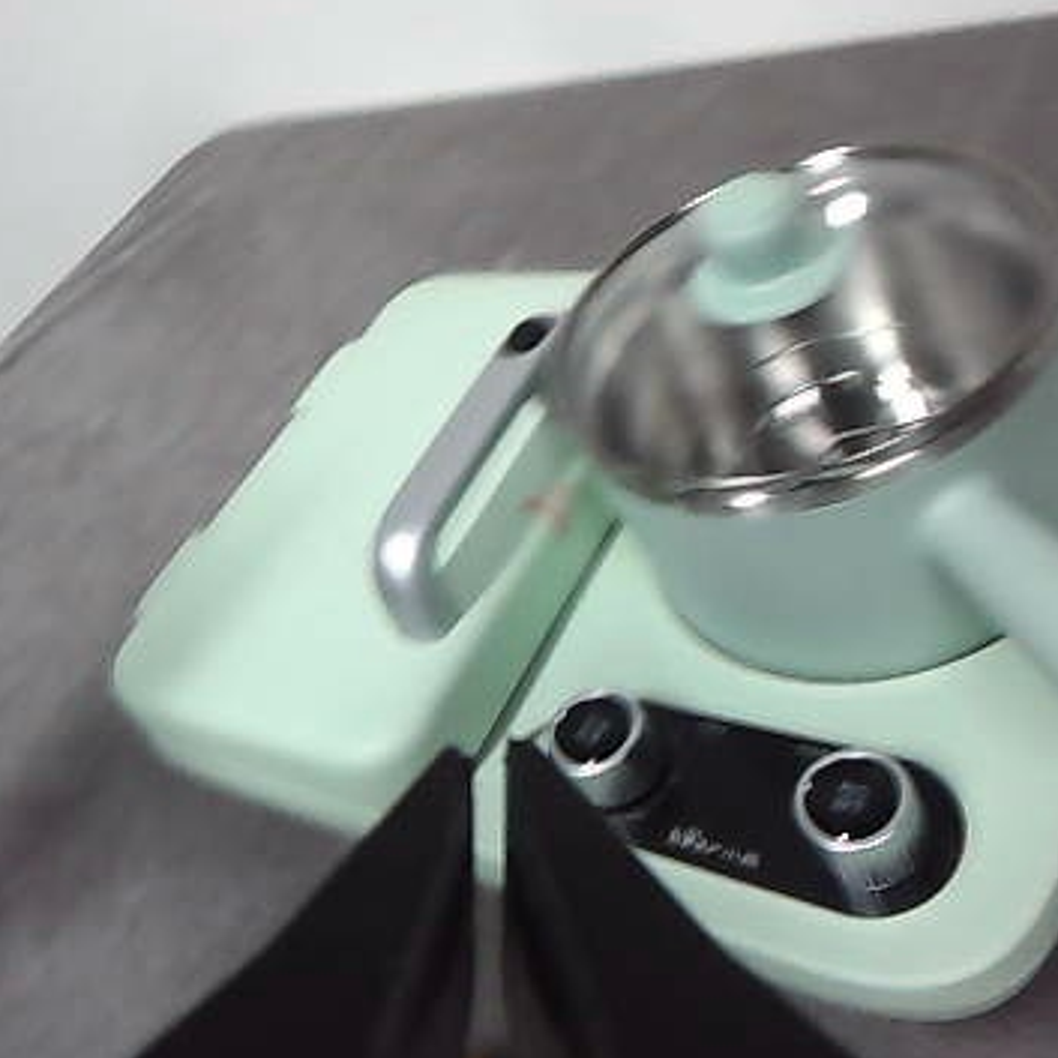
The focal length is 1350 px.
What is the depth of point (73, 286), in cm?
103.9
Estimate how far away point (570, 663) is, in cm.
47.7
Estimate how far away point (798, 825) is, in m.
0.39
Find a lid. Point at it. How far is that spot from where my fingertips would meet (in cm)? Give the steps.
Where the fingertips would meet: at (493, 790), depth ≈ 12.3 cm
Lid: at (813, 328), depth ≈ 40.5 cm
Ahead = object depth - fingertip depth = 40.5 - 12.3 = 28.2 cm
Right of the fingertips ≈ 9.8 cm
Down from the fingertips ≈ -7.1 cm
Straight-line distance = √(ahead² + right² + down²) = √(28.2² + 9.8² + (-7.1)²) = 30.7 cm
